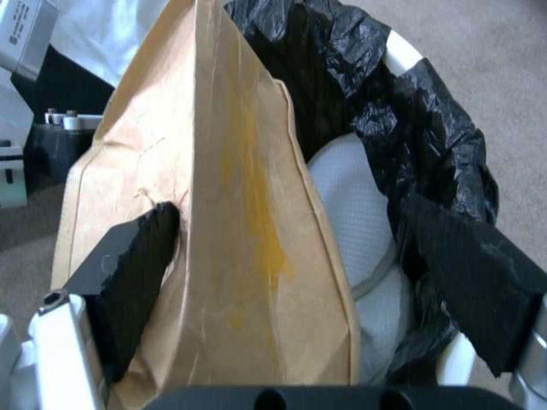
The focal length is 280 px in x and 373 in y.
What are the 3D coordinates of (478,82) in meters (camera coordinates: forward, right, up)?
(0.833, 0.616, 0.273)

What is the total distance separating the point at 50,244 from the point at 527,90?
1.31m

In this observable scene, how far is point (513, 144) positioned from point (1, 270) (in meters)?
1.25

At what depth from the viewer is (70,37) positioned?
1.271 feet

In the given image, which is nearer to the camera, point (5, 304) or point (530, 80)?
point (5, 304)

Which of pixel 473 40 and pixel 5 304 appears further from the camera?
pixel 473 40

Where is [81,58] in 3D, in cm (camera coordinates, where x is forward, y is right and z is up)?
(40.0, -28.0, 15.7)

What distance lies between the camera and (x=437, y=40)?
3.066ft

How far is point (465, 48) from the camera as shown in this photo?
2.986 feet

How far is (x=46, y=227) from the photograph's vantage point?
0.66 m

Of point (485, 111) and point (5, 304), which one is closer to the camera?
point (5, 304)

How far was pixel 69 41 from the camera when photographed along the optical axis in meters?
0.39

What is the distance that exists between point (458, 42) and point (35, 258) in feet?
4.26

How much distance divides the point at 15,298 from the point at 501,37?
4.813 ft

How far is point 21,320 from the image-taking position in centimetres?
55.6

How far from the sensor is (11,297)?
1.917 ft

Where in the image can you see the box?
(240,228)

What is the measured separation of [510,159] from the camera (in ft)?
2.30
